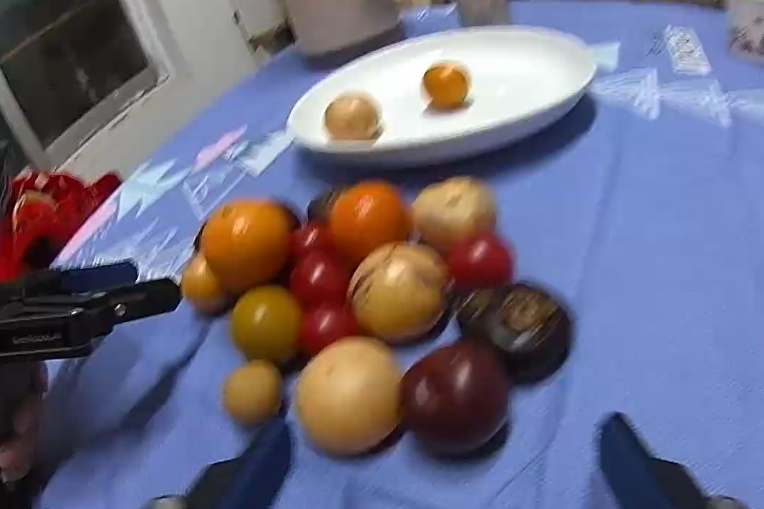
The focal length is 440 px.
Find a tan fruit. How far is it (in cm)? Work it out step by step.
Pixel: (349, 389)
Opposite edges: (326, 348), (374, 446)
Apparent span = √((374 − 326)² + (446 − 348)²) = 109 px
Physical span ≈ 4.1 cm
Depth = focal length × physical span / apparent span = 440 × 4.1 / 109 = 16.6 cm
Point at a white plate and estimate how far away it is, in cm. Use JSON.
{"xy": [528, 73], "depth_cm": 35.6}
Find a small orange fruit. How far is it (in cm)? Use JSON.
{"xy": [245, 241], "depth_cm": 19.0}
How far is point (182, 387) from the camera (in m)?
0.206
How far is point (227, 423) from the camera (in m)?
0.186
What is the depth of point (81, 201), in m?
0.652
